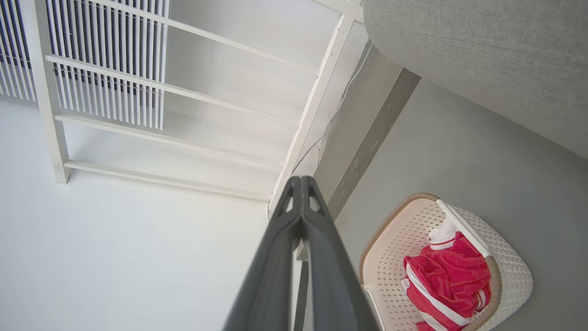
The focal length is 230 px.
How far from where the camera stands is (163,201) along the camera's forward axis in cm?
93.4

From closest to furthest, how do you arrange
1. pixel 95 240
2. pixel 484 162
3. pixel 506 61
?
pixel 506 61 < pixel 484 162 < pixel 95 240

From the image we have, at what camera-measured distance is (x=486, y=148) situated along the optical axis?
443mm

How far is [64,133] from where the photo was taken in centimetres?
75.2

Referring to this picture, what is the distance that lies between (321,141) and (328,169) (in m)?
0.21

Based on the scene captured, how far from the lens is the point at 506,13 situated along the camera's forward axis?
0.15 meters

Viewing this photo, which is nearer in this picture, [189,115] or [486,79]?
[486,79]

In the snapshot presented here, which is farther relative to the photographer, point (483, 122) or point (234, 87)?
point (234, 87)

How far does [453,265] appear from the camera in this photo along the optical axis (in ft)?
1.27

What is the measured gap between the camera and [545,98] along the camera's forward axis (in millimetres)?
149

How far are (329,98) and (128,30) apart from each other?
2.483 feet

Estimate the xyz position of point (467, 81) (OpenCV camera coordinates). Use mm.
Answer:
(174, -83, 222)

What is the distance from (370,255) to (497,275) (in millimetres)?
269

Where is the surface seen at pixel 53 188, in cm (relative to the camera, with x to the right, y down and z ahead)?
(-91.0, 9.5, 80.6)

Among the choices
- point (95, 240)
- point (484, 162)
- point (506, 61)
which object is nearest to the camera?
point (506, 61)

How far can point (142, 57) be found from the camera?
679 millimetres

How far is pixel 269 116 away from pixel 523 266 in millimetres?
744

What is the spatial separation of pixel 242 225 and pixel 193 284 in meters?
0.31

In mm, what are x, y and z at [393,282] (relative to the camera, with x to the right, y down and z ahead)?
(229, 276, 516)

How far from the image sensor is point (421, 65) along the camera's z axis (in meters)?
0.30

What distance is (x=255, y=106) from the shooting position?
1.02m

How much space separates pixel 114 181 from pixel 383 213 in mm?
1013

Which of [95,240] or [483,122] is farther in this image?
[95,240]
